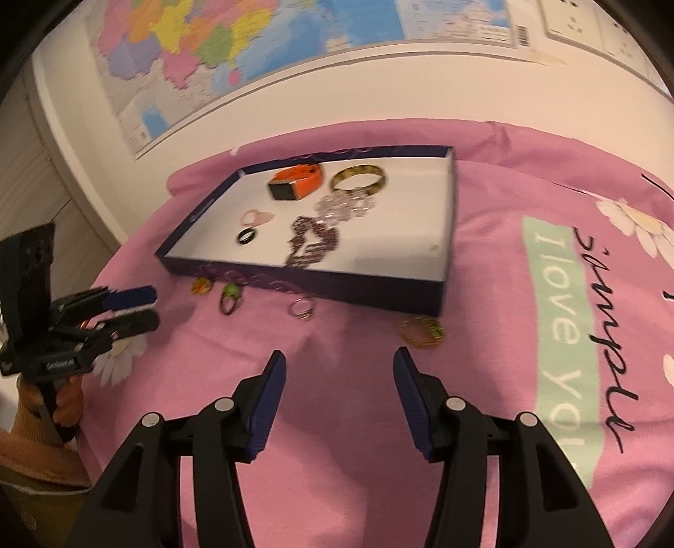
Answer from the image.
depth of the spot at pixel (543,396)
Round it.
Looks like 4 in.
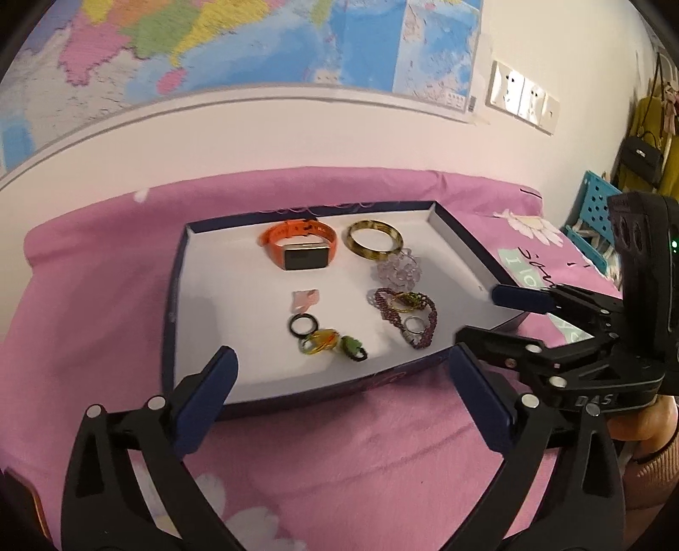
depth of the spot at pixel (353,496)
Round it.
Looks like 4 in.
